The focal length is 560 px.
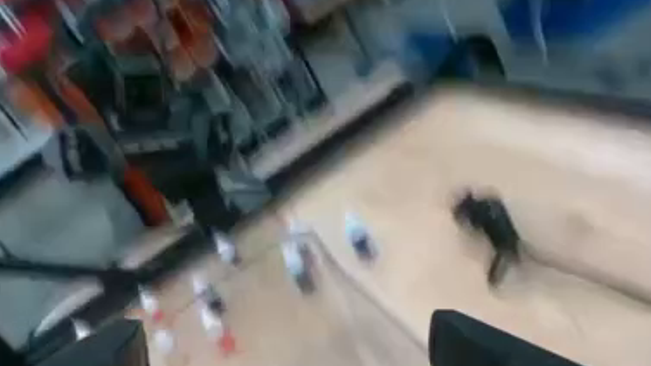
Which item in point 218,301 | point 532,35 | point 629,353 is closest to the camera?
point 629,353

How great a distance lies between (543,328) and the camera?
0.387 meters

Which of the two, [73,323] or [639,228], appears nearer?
[639,228]

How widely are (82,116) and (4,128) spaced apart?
3758 mm

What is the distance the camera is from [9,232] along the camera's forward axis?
11.210 feet

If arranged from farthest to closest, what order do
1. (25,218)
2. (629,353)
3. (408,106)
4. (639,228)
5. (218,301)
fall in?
(25,218)
(408,106)
(218,301)
(639,228)
(629,353)

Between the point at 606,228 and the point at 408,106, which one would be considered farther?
the point at 408,106

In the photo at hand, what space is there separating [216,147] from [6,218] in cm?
344.0

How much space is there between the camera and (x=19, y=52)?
2.213m

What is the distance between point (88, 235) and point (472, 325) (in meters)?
3.672

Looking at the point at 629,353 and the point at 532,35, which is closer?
the point at 629,353

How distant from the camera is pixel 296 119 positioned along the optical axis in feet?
7.712

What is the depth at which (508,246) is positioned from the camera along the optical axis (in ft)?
1.525

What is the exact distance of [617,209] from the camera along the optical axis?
1.487 feet

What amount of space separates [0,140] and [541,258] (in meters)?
4.074

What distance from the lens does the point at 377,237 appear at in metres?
0.571

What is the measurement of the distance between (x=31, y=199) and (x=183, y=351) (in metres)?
3.376

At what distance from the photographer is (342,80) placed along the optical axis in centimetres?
342.1

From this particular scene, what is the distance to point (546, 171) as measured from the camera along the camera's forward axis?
1.756ft

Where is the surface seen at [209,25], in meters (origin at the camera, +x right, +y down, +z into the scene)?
(-0.448, -0.601, 2.153)

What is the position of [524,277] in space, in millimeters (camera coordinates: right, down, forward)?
(145, 71, 436)

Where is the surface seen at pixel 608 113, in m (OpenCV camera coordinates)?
(0.256, -0.062, 0.567)

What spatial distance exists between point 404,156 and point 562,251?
10.89 inches
